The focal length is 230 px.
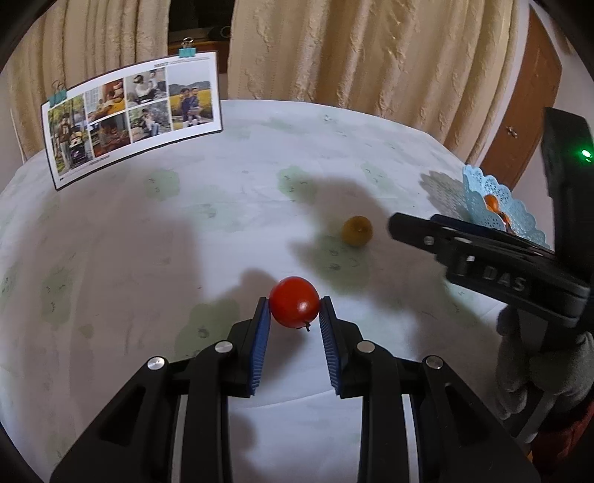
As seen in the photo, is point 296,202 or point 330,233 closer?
point 330,233

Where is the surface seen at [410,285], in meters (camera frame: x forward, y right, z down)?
(0.178, 0.101, 0.034)

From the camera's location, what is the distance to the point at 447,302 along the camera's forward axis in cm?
17.1

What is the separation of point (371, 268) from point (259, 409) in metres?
0.138

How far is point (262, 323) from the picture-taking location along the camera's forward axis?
99 mm

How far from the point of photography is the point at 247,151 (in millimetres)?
285

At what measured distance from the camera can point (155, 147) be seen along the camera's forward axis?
0.272 metres

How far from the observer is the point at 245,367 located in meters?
0.070

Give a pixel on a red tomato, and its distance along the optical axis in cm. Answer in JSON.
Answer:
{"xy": [294, 301], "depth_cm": 11.1}

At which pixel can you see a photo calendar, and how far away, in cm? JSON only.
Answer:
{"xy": [134, 114], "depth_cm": 22.6}

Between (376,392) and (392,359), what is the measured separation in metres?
0.018

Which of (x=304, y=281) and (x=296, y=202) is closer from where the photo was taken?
(x=304, y=281)

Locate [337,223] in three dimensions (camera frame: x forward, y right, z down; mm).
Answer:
(214, 41, -21)

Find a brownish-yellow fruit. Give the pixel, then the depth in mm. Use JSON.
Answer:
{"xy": [356, 230], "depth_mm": 186}

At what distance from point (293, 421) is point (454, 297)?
178 millimetres

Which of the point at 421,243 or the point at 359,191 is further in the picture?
the point at 359,191

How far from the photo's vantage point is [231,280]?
0.516 ft

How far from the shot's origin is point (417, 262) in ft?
0.647

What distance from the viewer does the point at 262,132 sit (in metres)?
0.334

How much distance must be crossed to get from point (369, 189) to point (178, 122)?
0.956 feet
